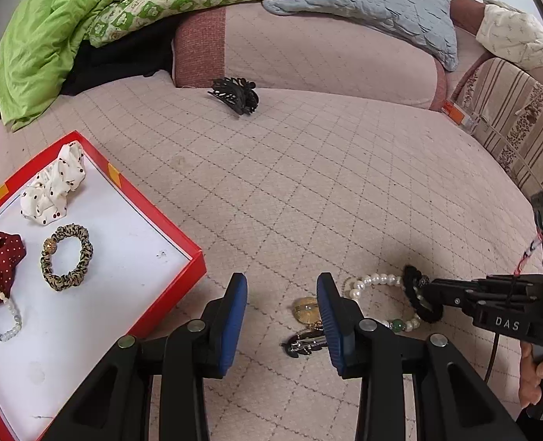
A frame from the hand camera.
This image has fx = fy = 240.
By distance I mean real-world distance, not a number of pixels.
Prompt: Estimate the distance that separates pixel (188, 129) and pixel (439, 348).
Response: About 331 mm

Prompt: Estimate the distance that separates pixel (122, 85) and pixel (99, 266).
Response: About 374 mm

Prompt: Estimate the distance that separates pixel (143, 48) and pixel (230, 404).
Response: About 575 mm

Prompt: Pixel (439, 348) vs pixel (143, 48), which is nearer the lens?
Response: Pixel (439, 348)

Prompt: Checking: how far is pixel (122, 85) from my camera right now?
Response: About 335 mm

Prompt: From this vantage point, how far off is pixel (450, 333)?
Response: About 164 mm

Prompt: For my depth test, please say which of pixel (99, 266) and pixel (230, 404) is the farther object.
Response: Pixel (99, 266)

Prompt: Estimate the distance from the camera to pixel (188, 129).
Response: About 291 mm

